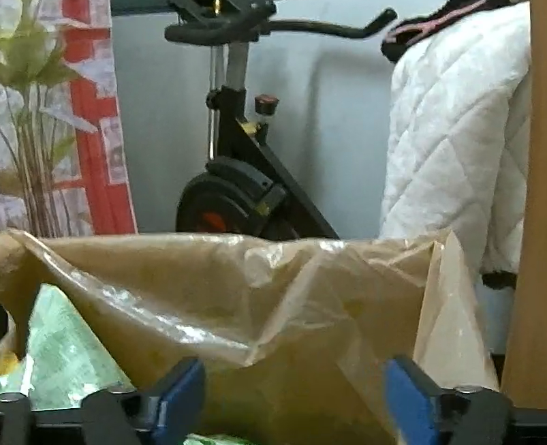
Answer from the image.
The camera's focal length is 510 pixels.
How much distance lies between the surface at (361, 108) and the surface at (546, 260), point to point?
Looks like 905 mm.

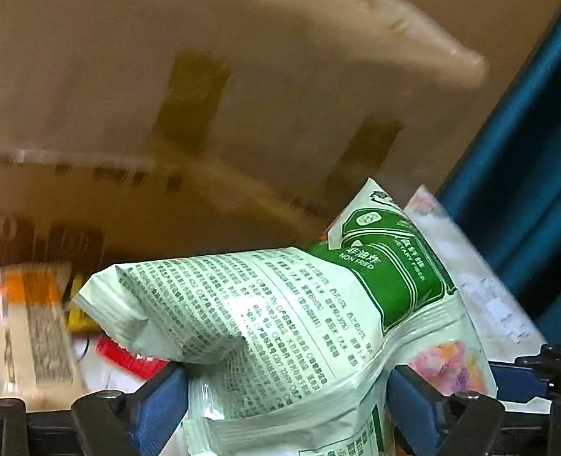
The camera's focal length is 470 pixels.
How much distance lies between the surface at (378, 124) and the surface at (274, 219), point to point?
Looks like 85 mm.

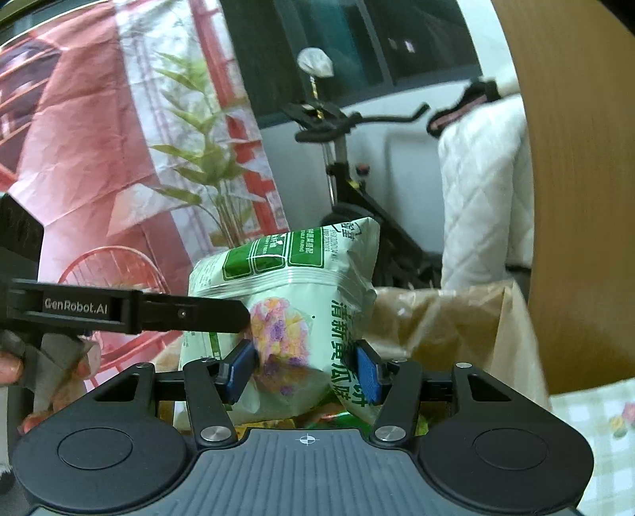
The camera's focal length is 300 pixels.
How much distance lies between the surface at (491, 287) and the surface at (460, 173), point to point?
Looks like 461 mm.

